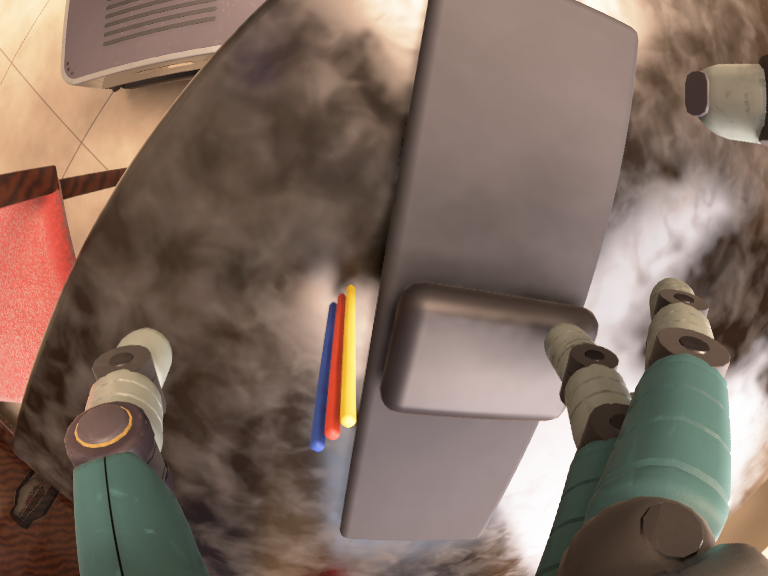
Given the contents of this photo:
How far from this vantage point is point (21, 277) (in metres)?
0.51

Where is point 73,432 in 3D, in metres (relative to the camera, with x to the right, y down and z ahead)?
(-0.109, 0.051, 0.100)

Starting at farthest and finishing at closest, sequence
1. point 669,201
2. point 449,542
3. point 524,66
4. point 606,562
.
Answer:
point 449,542
point 669,201
point 524,66
point 606,562

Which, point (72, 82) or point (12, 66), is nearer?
point (72, 82)

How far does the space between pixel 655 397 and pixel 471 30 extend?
20.7 centimetres

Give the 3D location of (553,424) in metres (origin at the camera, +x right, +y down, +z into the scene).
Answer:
(0.152, 0.123, 0.313)

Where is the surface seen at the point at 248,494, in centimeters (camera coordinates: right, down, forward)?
(-12.9, 19.6, 32.0)

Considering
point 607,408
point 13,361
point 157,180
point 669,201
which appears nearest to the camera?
point 607,408

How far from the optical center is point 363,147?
0.737ft

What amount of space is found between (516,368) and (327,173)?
16.7 centimetres

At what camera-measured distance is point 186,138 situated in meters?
0.21

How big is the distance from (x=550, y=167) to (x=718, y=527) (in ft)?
0.71

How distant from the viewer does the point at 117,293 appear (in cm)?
24.4

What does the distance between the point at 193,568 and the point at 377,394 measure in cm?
19.7

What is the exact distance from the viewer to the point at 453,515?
322mm

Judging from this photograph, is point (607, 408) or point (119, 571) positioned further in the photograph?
point (607, 408)

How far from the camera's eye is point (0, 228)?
0.47 m

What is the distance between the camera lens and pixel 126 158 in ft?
2.95

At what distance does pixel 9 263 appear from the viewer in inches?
19.56

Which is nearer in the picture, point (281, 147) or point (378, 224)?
point (281, 147)

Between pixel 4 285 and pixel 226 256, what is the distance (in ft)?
2.29

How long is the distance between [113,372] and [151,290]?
0.12m

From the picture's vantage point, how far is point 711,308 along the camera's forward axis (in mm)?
288
